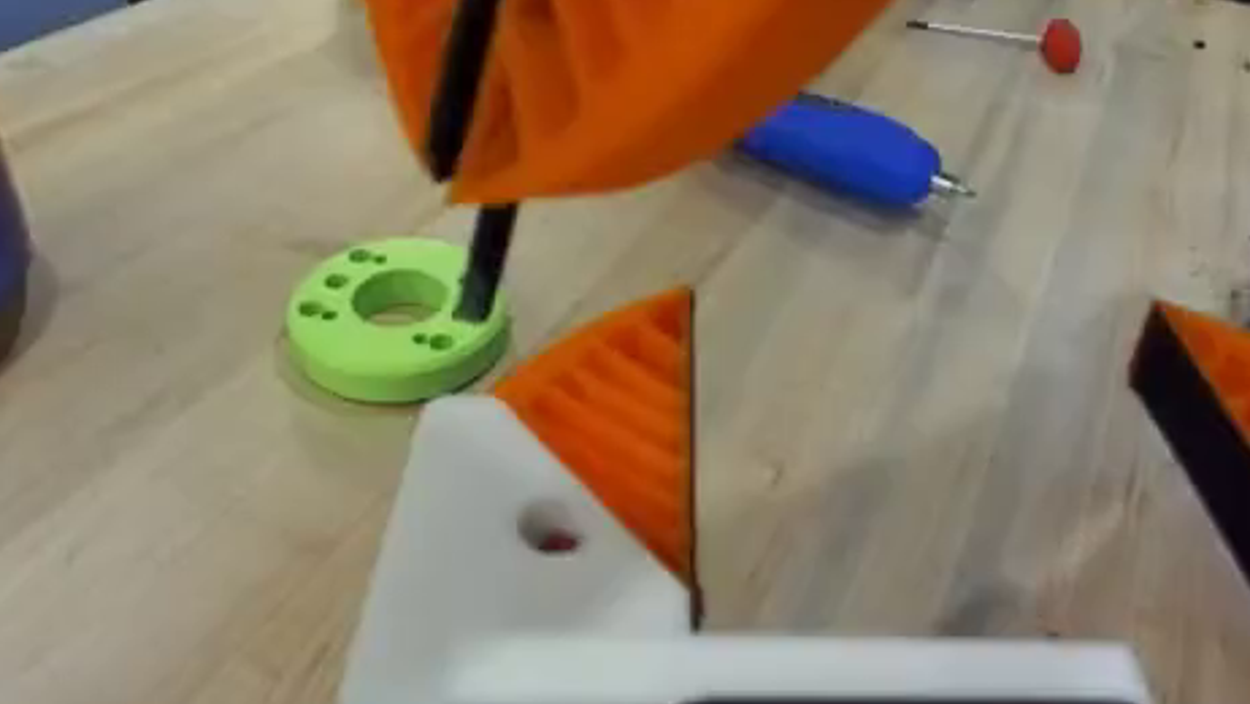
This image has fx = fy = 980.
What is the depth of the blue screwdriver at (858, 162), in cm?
51.8
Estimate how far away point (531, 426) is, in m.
0.126
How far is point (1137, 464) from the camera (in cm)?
40.0
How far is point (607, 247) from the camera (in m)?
0.486
